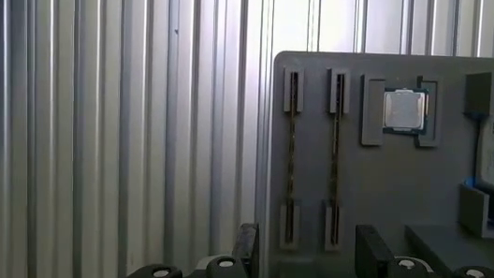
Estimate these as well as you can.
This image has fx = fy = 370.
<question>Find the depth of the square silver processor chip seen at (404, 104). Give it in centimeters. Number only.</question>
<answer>29.7</answer>
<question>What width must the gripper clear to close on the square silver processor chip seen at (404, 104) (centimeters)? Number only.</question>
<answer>3.2</answer>
